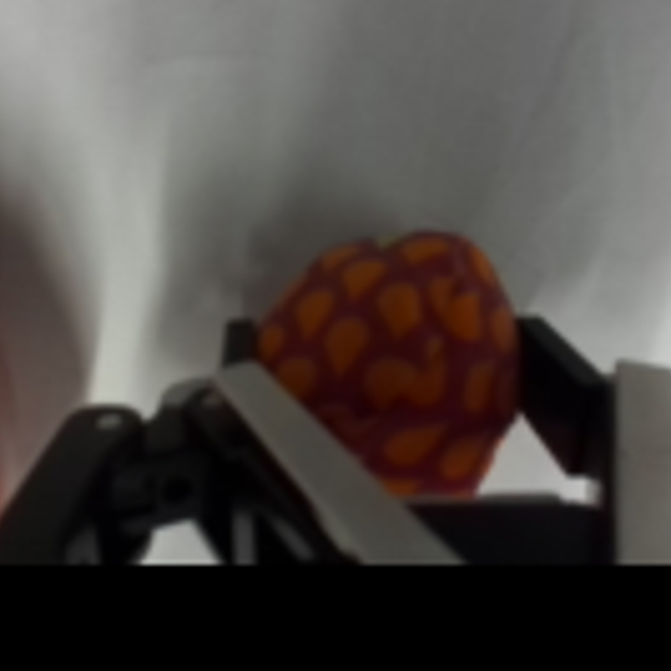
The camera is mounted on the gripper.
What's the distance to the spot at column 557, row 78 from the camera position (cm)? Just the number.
15.7
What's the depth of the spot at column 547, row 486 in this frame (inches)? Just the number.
7.9
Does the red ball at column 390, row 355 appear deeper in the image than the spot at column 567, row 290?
No
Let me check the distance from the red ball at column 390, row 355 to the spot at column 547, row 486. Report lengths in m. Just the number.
0.101
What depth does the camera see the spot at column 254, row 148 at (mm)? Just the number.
152
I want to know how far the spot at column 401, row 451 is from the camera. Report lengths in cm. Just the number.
12.6
